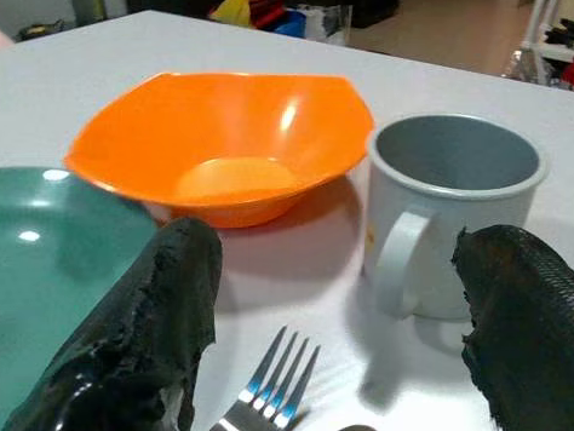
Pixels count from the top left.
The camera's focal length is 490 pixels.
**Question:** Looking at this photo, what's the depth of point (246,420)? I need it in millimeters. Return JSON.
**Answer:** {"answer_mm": 201}

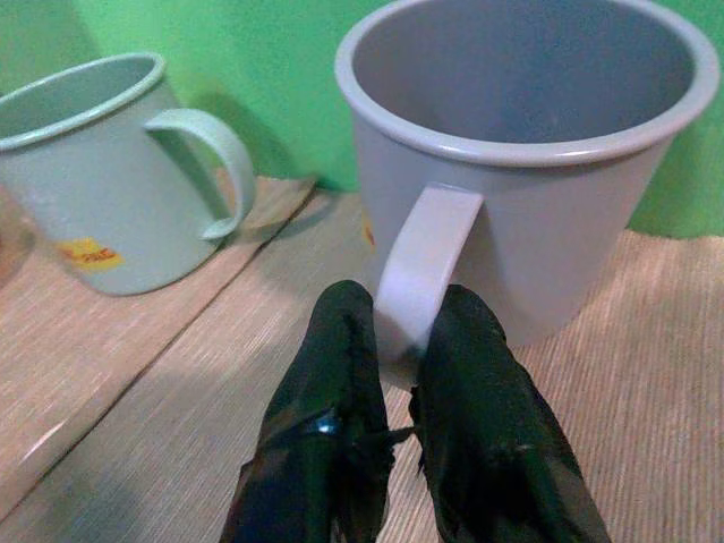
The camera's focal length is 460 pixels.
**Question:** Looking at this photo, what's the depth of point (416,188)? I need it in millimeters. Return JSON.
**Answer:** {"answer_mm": 110}

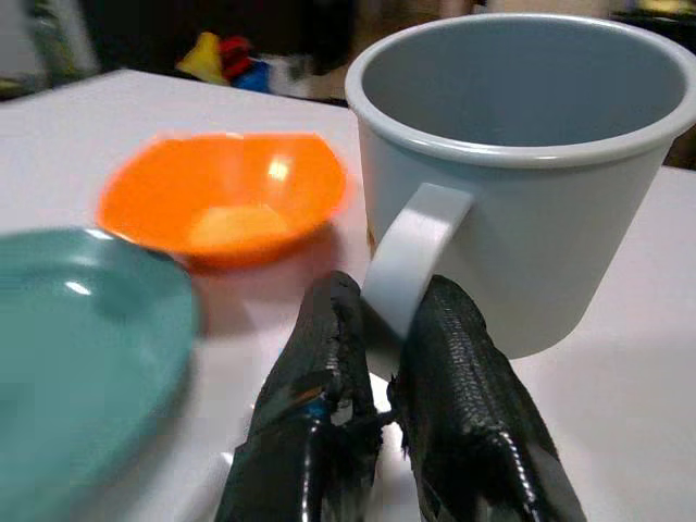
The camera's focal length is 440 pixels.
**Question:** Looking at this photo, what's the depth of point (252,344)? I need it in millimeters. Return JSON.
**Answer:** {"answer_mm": 274}

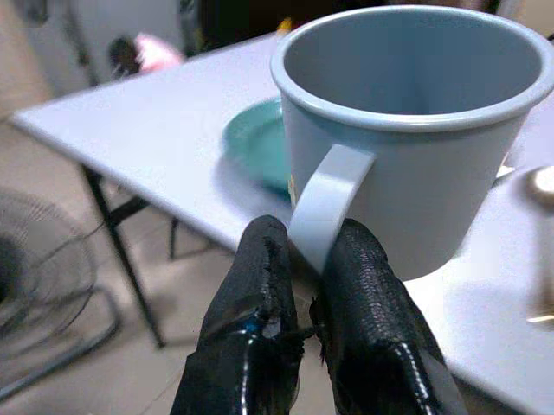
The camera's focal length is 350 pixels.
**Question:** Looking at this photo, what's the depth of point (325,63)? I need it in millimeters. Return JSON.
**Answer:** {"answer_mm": 138}

